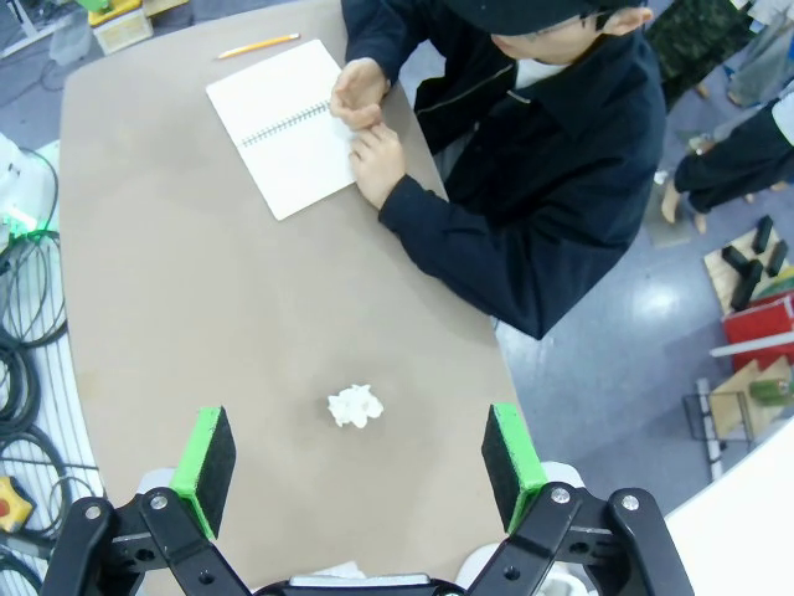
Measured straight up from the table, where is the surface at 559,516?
about 0.501 m
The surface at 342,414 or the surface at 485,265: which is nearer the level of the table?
the surface at 342,414
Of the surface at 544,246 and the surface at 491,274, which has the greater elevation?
the surface at 544,246
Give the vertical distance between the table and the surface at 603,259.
about 0.125 m
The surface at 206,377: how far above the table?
about 0.000 m
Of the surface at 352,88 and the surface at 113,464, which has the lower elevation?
the surface at 113,464
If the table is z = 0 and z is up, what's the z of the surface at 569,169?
about 0.141 m
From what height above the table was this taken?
about 0.593 m
